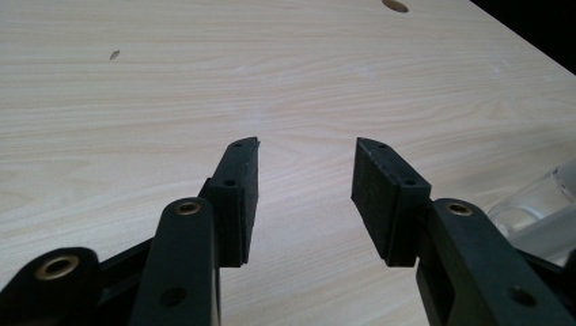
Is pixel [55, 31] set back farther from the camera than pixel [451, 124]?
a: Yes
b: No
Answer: b: No
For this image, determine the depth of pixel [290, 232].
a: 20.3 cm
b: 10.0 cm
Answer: a: 20.3 cm
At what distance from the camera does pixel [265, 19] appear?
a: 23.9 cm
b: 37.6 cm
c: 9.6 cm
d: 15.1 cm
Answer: b: 37.6 cm
